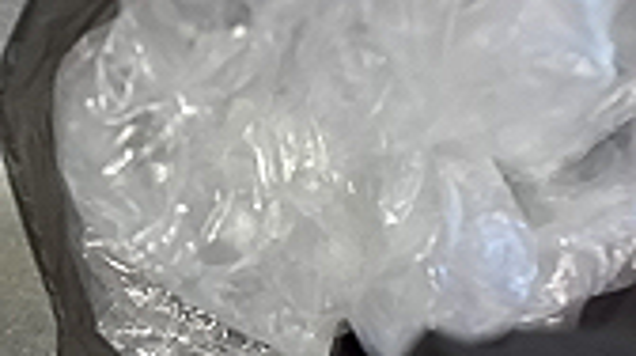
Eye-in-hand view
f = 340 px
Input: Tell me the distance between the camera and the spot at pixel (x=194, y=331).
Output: Roughly 7 in from the viewpoint.
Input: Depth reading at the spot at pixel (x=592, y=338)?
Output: About 3 in.
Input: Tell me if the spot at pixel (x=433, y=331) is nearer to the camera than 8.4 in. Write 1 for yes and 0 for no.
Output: 1
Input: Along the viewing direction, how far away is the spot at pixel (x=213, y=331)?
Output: Close to 7 in.
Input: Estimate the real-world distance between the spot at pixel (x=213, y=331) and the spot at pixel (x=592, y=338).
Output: It's about 6 in.
